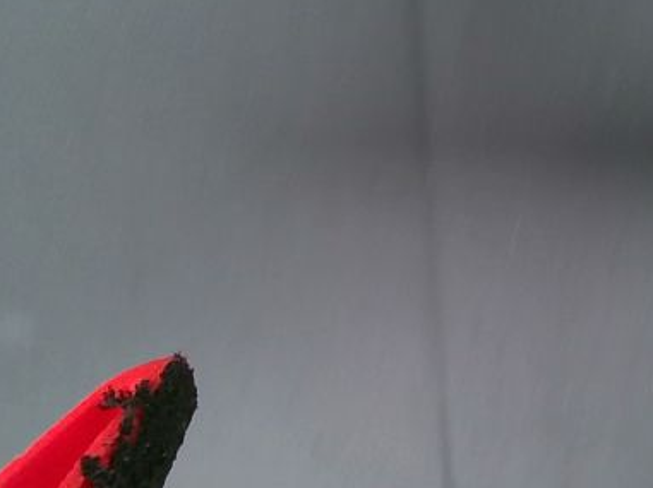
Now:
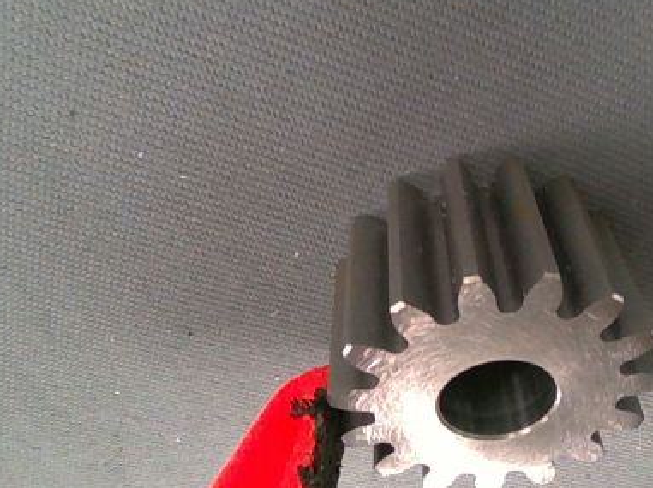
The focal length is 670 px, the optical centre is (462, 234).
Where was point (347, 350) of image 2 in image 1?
moved
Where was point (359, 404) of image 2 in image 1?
moved
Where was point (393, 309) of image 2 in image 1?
moved
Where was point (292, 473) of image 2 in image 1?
on the gripper
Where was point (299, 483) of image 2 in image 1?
on the gripper
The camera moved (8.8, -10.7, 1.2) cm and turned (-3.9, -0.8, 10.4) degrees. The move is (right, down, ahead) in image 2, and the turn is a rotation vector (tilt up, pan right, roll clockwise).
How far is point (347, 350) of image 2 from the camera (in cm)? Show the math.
Same point in image 1: it moved, so can't triangulate
Depth: about 7.6 cm
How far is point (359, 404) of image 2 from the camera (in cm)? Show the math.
Same point in image 1: it moved, so can't triangulate
Depth: about 8.1 cm
